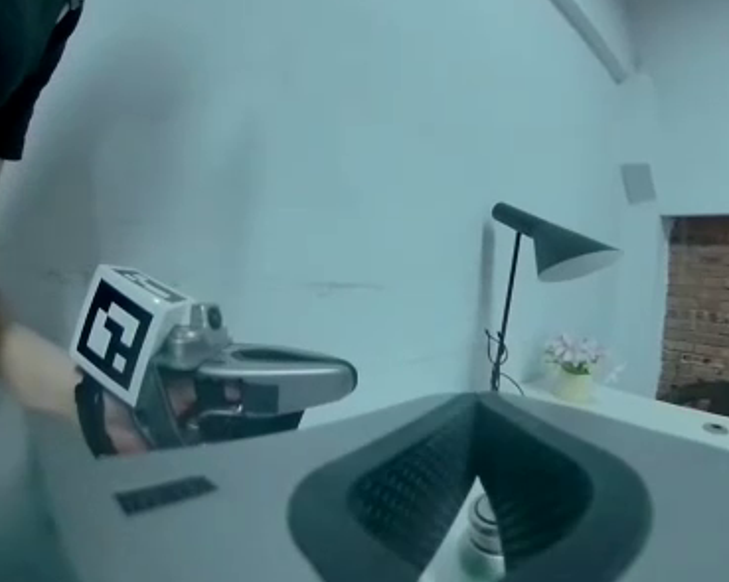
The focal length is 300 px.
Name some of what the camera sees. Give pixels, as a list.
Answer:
- bottle (479, 543)

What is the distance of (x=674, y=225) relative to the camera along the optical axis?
98.7 cm

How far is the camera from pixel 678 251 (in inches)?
38.81

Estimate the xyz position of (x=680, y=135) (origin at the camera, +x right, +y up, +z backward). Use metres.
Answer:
(1.540, 0.779, -0.794)

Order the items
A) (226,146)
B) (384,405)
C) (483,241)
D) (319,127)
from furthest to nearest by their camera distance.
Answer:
(483,241) > (384,405) > (319,127) > (226,146)

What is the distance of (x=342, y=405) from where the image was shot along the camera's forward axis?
0.554m

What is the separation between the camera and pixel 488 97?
0.603 m

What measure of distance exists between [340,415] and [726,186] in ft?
5.895

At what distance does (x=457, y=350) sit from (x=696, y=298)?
1.483m

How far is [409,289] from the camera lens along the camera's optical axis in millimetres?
583

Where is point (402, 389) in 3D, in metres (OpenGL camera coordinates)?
(0.068, -0.201, -0.605)

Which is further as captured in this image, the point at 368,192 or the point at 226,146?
the point at 368,192

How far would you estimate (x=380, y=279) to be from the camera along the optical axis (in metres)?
0.553

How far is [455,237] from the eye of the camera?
0.616m

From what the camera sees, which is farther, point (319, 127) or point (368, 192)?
point (368, 192)

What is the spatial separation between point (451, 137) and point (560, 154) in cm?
49.6

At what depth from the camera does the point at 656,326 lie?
42.69 inches

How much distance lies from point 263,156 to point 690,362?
2.000 metres
